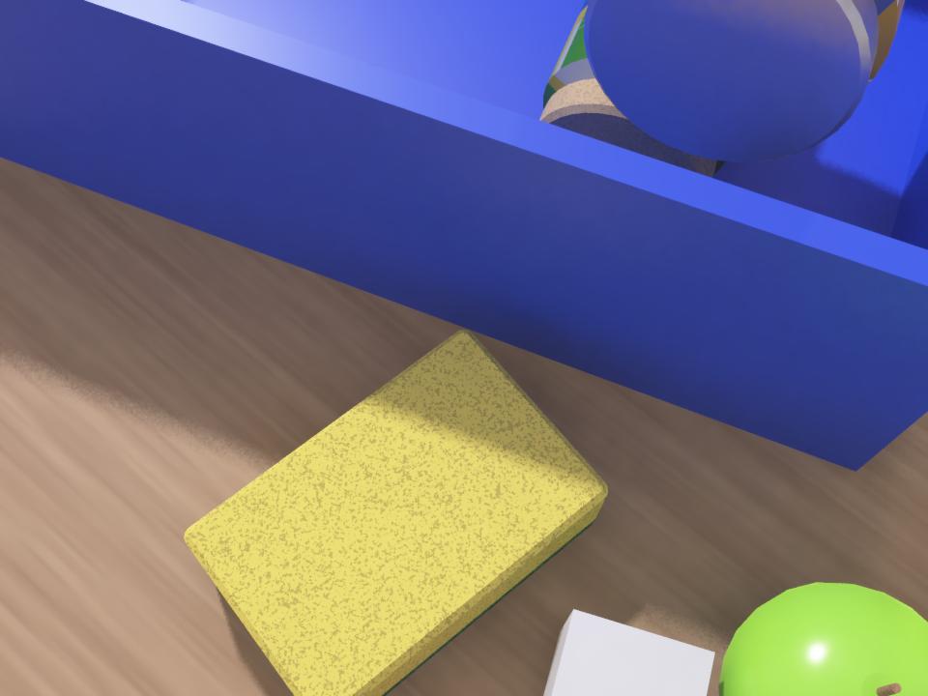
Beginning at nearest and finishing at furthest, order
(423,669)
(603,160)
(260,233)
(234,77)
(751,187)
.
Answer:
(603,160), (234,77), (423,669), (260,233), (751,187)

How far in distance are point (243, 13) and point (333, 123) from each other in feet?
0.554

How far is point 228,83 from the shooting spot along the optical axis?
295mm

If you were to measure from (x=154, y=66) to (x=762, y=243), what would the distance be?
177mm

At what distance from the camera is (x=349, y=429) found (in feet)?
1.069

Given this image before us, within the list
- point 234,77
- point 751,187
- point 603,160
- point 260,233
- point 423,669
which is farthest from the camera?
point 751,187

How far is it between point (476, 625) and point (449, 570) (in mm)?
38

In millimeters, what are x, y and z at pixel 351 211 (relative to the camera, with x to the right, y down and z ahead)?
(-36, -43, 334)

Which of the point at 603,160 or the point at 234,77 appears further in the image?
the point at 234,77

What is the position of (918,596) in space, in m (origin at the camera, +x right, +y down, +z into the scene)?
(0.148, 0.081, 0.343)

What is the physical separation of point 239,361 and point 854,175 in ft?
0.794

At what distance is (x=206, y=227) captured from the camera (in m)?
0.390

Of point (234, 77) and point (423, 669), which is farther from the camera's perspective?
point (423, 669)

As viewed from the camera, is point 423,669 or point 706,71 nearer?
point 706,71

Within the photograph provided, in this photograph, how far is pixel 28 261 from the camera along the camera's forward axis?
1.276 ft

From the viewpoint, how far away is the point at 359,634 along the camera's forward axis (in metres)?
0.301

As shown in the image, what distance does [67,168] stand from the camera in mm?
392

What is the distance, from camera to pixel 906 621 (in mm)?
286

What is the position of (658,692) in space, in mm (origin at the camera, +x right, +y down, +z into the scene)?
(54, 95, 291)

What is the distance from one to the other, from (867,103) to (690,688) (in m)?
0.249

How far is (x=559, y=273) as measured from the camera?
1.042 feet

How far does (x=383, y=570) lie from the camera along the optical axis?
308 mm

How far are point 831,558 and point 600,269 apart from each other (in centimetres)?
13.0
